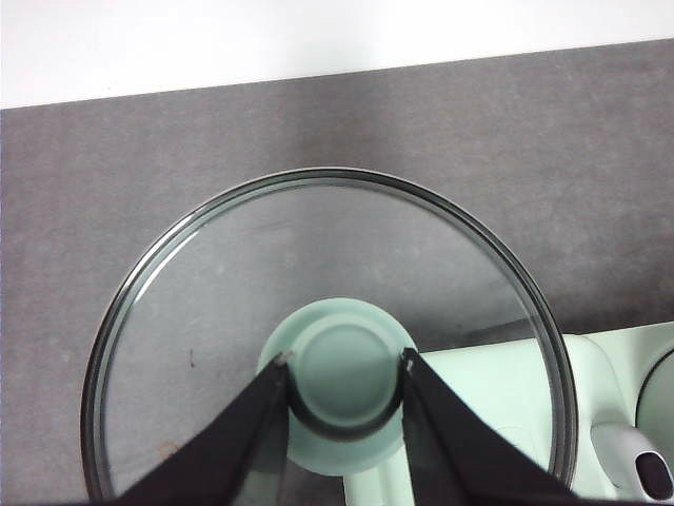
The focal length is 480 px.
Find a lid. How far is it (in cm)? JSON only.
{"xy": [174, 376], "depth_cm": 39.9}
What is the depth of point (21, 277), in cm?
43.0
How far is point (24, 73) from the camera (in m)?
0.46
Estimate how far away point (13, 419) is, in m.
0.39
